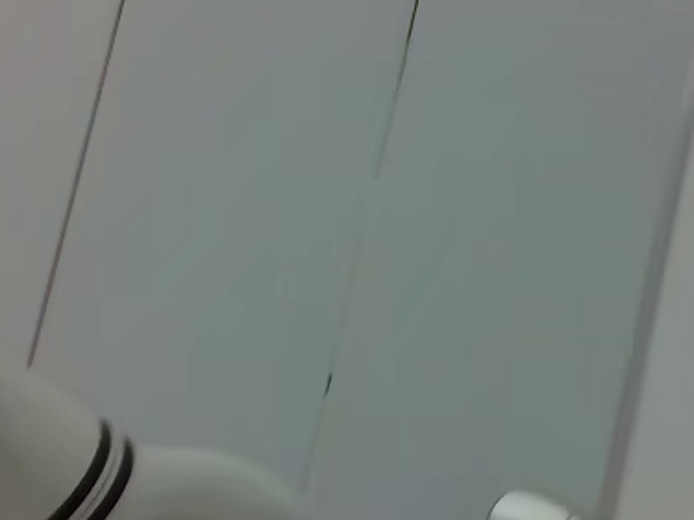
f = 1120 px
the point at (600, 169) distance from lens = 1168 mm
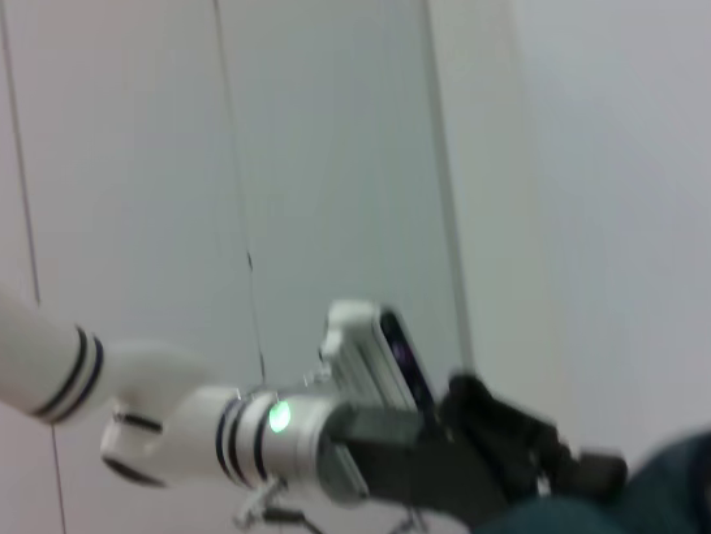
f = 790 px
the point at (228, 270) distance from lens = 1136 mm
